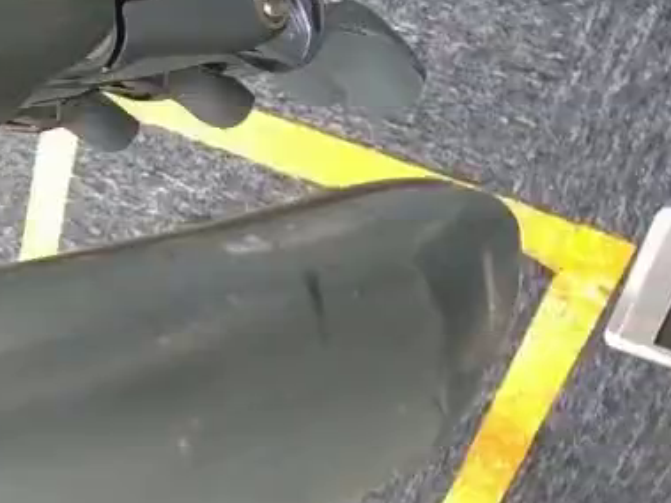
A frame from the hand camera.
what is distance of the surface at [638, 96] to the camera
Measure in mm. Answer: 595 millimetres
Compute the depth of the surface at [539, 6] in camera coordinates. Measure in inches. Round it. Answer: 23 inches
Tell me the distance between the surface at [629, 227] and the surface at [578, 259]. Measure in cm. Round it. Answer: 4 centimetres
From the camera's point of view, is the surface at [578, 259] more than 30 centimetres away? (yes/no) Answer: yes
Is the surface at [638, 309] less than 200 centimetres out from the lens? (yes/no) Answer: yes
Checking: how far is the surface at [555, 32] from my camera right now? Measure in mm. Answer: 598 millimetres
